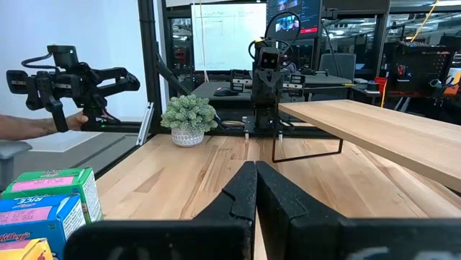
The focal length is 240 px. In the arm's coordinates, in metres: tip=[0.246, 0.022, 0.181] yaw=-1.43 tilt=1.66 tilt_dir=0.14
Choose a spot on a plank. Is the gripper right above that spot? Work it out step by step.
Plank: pixel (416, 141)
Spot straight below the gripper: below the image
Gap right in the image ≈ 0.224 m
Gap up in the image ≈ 0.183 m
Image right, in the arm's axes = (cos(yaw), sin(yaw)) = (cos(-1.43), sin(-1.43)) = (0.140, -0.990)
Image up, in the arm's axes = (-sin(yaw), cos(yaw)) = (0.990, 0.140)
Move = gap right × image right + gap up × image up = 0.224 × (0.140, -0.990) + 0.183 × (0.990, 0.140) = (0.213, -0.196) m
New position = tip + move = (0.246, 0.022) + (0.213, -0.196) = (0.459, -0.174) m
Length of the move = √(0.213² + (-0.196)²) = 0.289 m
Lined up (within 0.02 m)? 0.289 ≥ 0.02, so no
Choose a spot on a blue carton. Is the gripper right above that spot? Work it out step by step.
Blue carton: pixel (39, 217)
Spot straight below the gripper: below the image
Gap right in the image ≈ -0.175 m
Gap up in the image ≈ 0.069 m
Image right, in the arm's axes = (cos(yaw), sin(yaw)) = (cos(-1.43), sin(-1.43)) = (0.140, -0.990)
Image up, in the arm's axes = (-sin(yaw), cos(yaw)) = (0.990, 0.140)
Move = gap right × image right + gap up × image up = -0.175 × (0.140, -0.990) + 0.069 × (0.990, 0.140) = (0.044, 0.183) m
New position = tip + move = (0.246, 0.022) + (0.044, 0.183) = (0.290, 0.205) m
Length of the move = √(0.044² + 0.183²) = 0.188 m
Lined up (within 0.02 m)? 0.188 ≥ 0.02, so no
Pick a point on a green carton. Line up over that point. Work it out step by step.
Green carton: pixel (70, 180)
Spot straight below the gripper: below the image
Gap right in the image ≈ -0.191 m
Gap up in the image ≈ 0.133 m
Image right, in the arm's axes = (cos(yaw), sin(yaw)) = (cos(-1.43), sin(-1.43)) = (0.140, -0.990)
Image up, in the arm's axes = (-sin(yaw), cos(yaw)) = (0.990, 0.140)
Move = gap right × image right + gap up × image up = -0.191 × (0.140, -0.990) + 0.133 × (0.990, 0.140) = (0.105, 0.208) m
New position = tip + move = (0.246, 0.022) + (0.105, 0.208) = (0.351, 0.230) m
Length of the move = √(0.105² + 0.208²) = 0.233 m
Lined up before the move (within 0.02 m)? 0.233 ≥ 0.02, so no
